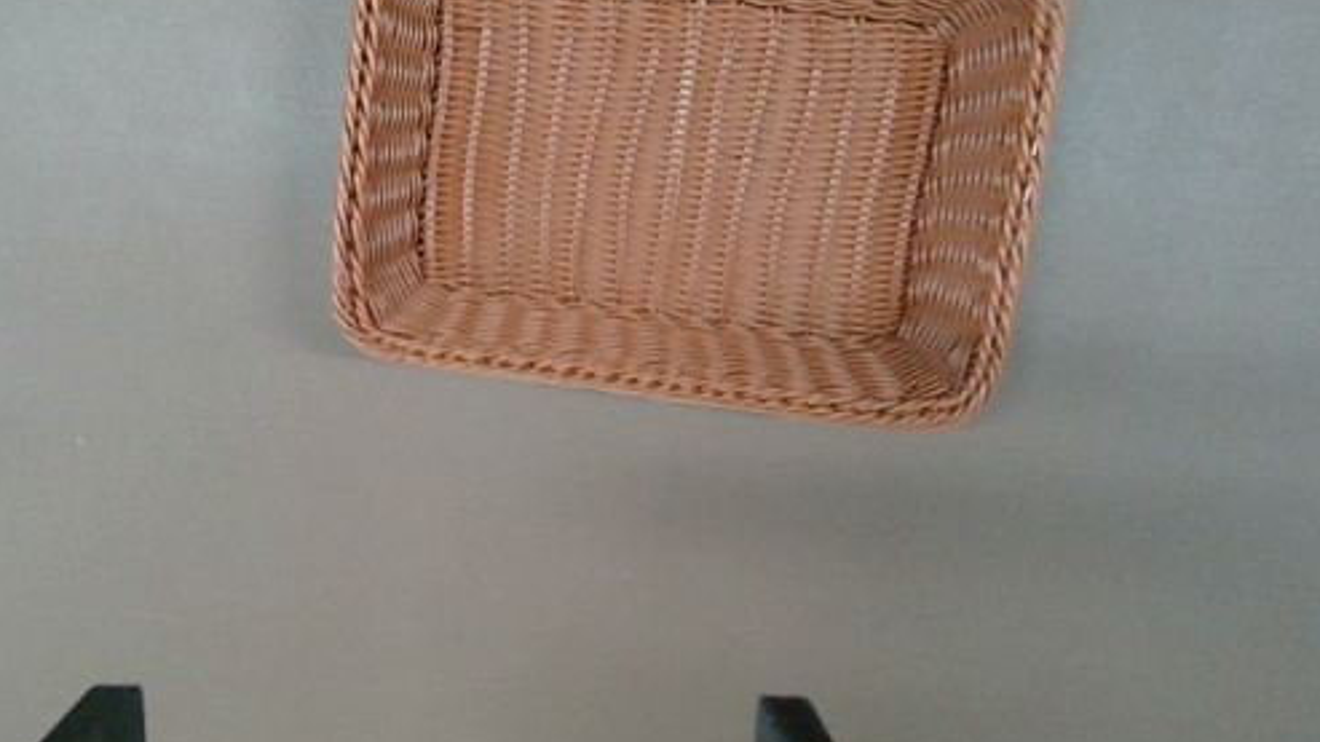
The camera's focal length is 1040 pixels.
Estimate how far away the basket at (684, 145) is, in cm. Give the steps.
Physical size ≈ 34.4 cm
Edge pixels: (346, 101), (1034, 192)
Size in the image = √((1034 - 346)² + (192 - 101)²) = 694 px
Depth = focal length × physical size / size in the image = 1040 × 34.4 / 694 = 51.6 cm
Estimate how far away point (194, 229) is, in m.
0.592
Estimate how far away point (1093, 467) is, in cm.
59.5
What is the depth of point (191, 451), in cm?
61.3
